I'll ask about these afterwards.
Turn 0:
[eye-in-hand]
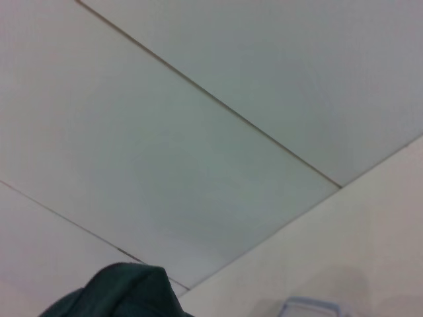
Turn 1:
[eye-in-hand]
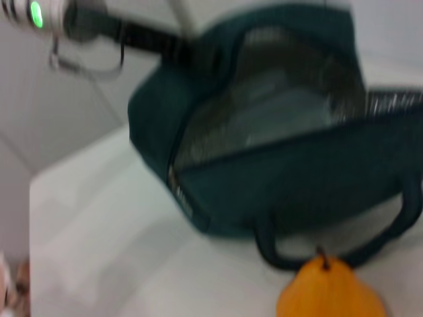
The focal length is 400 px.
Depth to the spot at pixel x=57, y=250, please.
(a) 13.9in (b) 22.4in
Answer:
b
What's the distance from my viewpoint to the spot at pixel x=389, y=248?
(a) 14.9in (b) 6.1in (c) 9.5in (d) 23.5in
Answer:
a
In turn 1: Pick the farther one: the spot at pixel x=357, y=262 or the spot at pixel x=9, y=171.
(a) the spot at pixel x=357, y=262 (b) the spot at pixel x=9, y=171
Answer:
b
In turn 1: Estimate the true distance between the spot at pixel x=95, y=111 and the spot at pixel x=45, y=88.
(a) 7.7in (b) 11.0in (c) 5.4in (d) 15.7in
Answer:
a
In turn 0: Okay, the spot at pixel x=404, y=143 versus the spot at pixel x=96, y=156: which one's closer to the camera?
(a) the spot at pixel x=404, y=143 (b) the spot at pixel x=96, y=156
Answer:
a
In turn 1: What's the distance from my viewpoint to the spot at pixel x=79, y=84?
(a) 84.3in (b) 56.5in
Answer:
b
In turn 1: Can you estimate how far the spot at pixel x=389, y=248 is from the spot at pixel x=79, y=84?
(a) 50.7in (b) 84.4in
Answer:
a
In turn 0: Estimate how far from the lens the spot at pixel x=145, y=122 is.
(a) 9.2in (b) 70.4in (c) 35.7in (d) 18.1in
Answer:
d
